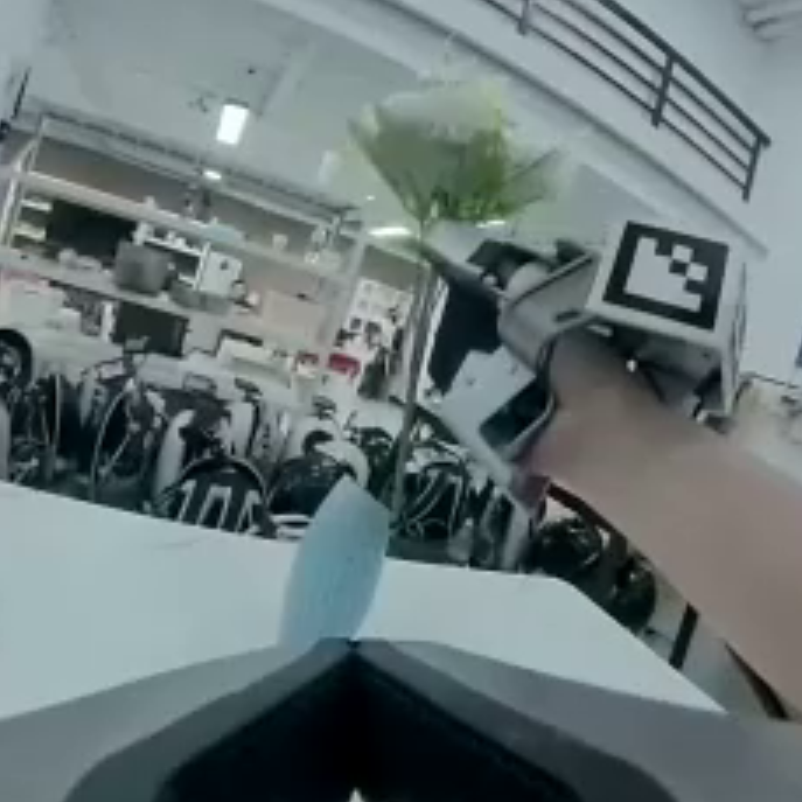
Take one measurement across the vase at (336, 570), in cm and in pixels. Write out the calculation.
Real size ~ 5.5 cm
Edges: (294, 555), (376, 586)
Size in pixels = sqrt((376 - 294)**2 + (586 - 555)**2) = 88 px
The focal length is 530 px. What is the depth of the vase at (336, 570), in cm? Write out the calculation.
Depth = focal length * real size / size in pixels = 530 * 5.5 / 88 = 33.1 cm
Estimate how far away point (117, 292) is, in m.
2.44
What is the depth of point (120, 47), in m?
3.26
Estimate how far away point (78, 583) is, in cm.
32.1
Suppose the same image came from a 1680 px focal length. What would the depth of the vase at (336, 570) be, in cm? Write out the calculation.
Depth = focal length * real size / size in pixels = 1680 * 5.5 / 88 = 105.0 cm
